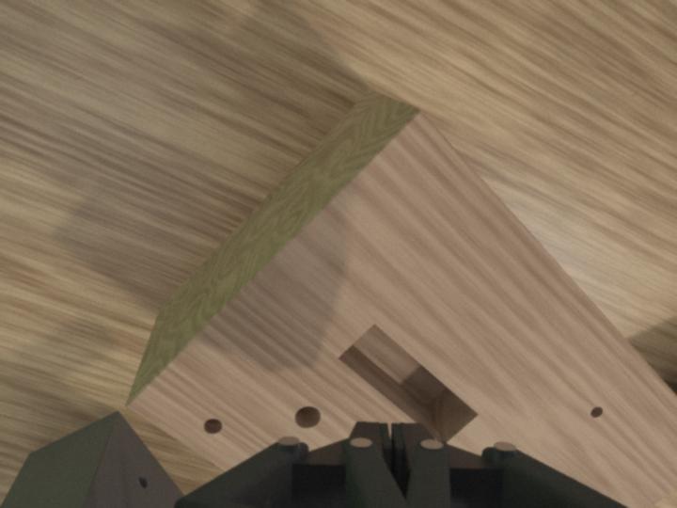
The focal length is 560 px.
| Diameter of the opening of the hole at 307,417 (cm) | 0.8 |
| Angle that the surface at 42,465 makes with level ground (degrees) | 90 |
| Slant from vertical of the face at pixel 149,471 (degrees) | 0 |
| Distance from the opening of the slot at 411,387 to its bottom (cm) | 2.1 |
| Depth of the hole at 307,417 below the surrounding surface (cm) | 0.8 |
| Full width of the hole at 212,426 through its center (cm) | 0.6 |
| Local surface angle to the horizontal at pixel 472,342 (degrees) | 0 |
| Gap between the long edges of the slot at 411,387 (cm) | 1.5 |
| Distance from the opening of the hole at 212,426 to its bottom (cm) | 0.6 |
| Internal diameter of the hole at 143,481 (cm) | 0.6 |
